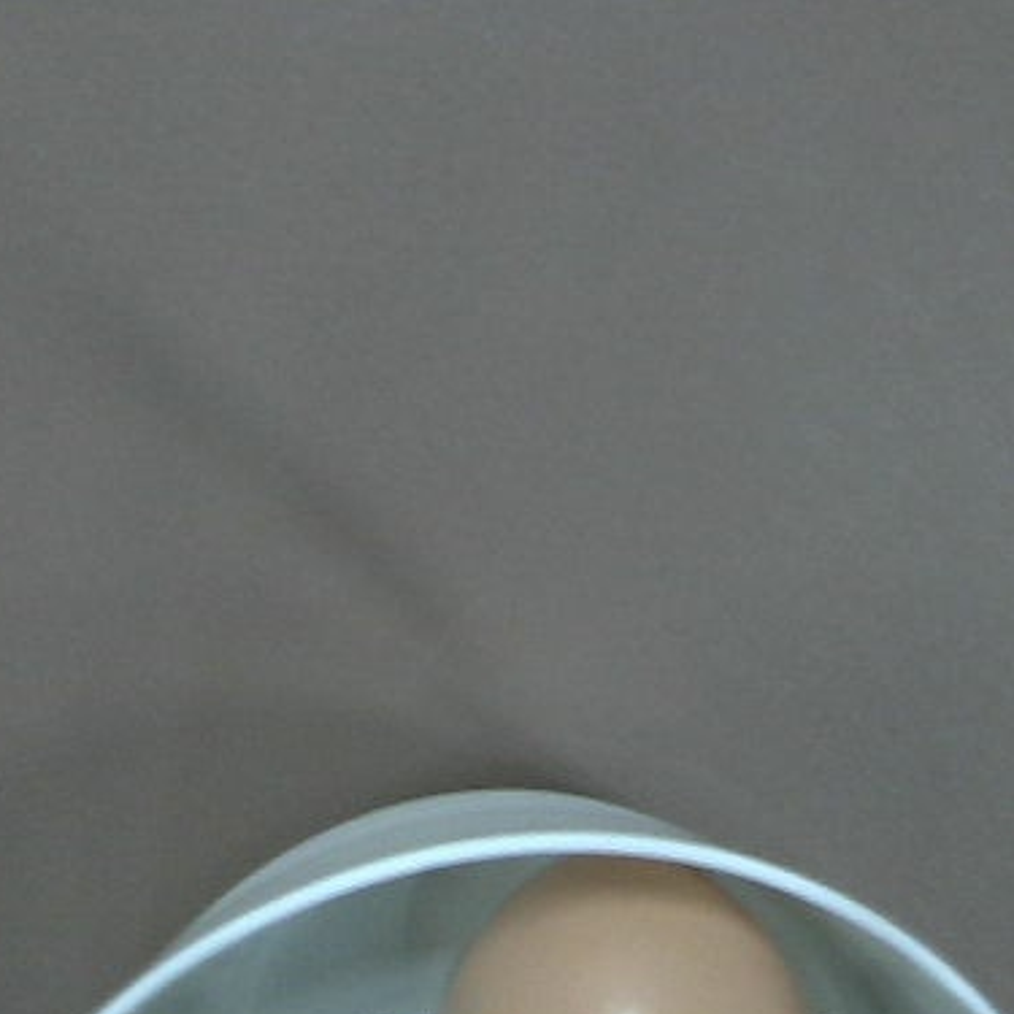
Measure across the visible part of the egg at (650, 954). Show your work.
Actual span ≈ 3.5 cm
Endpoints: (469, 954), (780, 954)
Apparent span = 780 - 469 = 311 px
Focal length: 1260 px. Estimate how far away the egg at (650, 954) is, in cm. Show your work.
Depth = focal length × actual span / apparent span = 1260 × 3.5 / 311 = 14.2 cm
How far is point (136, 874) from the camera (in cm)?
15.4
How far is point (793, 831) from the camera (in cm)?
16.6
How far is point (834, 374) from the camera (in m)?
0.164
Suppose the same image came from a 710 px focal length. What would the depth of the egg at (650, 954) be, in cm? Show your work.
Depth = focal length × actual span / apparent span = 710 × 3.5 / 311 = 8.0 cm
